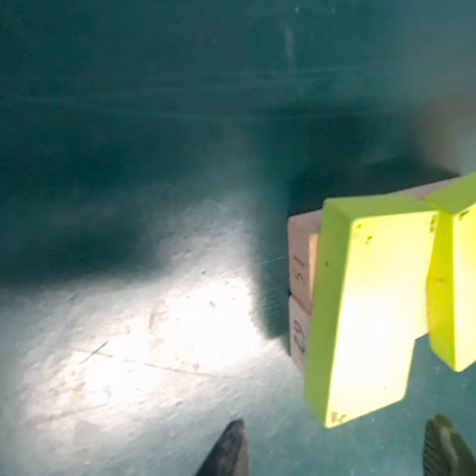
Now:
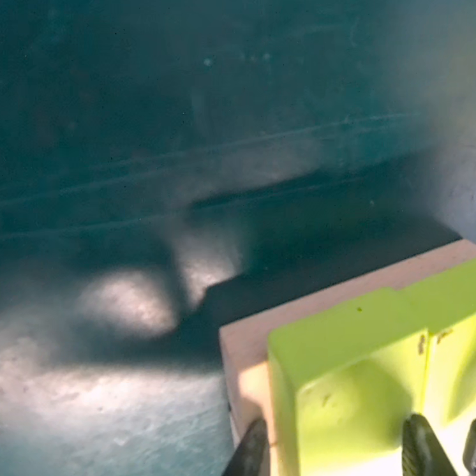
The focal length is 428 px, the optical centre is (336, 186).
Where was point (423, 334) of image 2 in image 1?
[436, 214]
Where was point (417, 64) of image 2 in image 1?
[428, 29]
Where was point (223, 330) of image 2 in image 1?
[290, 219]
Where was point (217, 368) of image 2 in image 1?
[283, 254]
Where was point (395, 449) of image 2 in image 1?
[422, 308]
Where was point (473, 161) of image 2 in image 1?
[468, 112]
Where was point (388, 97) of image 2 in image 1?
[408, 52]
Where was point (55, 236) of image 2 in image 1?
[194, 121]
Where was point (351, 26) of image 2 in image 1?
out of view
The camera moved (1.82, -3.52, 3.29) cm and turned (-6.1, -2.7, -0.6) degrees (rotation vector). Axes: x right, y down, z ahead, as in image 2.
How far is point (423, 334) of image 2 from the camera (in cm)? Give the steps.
Same point in image 1: (436, 214)
Lens distortion: small, but non-square pixels can throw off triangulation
Estimated depth ≈ 8.9 cm
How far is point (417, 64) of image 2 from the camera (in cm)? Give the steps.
Same point in image 1: (428, 29)
Lens distortion: small, but non-square pixels can throw off triangulation
Estimated depth ≈ 9.8 cm
